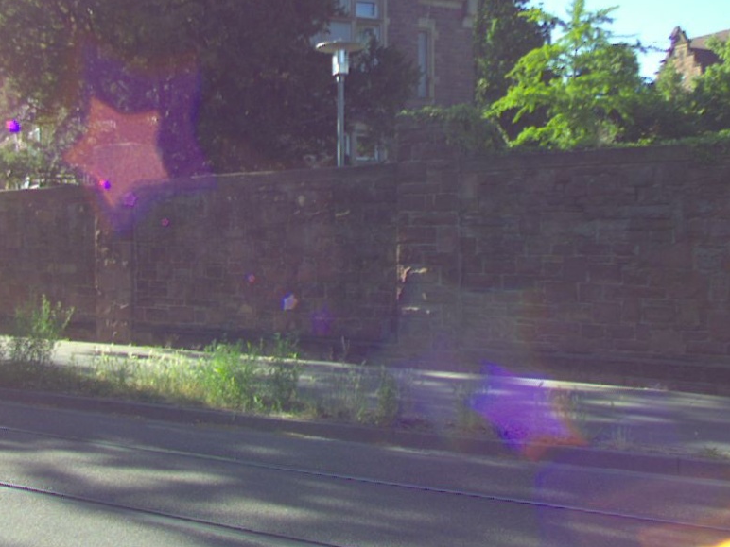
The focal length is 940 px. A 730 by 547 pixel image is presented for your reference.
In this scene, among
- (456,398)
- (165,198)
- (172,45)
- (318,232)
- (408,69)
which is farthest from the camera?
(408,69)

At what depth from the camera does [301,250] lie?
11595 mm

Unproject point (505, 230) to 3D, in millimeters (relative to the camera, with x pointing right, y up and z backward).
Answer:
(1438, 452, -10400)

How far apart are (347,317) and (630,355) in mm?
3132

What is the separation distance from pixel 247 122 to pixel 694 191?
398 inches

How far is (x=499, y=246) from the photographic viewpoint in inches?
411

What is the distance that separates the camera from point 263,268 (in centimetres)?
1186

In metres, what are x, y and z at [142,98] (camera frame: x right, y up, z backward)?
(-4.84, 3.71, -20.00)

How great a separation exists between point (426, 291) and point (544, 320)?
1280 millimetres

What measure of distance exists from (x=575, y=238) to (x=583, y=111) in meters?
37.0

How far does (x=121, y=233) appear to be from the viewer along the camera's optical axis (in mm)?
12878

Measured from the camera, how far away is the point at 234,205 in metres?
12.0

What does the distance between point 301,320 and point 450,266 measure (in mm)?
2064

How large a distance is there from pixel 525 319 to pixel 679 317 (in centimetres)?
146

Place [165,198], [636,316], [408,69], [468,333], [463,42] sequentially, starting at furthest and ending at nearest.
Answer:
[463,42]
[408,69]
[165,198]
[468,333]
[636,316]

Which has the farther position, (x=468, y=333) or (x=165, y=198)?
(x=165, y=198)

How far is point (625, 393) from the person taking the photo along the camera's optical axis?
9414 millimetres

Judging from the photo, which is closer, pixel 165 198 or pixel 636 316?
pixel 636 316

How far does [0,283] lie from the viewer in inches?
561

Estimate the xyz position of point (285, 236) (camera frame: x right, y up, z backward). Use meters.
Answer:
(-1.00, 0.44, -11.68)

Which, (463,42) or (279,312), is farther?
(463,42)

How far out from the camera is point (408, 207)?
10786mm

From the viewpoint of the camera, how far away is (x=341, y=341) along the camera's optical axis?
446 inches
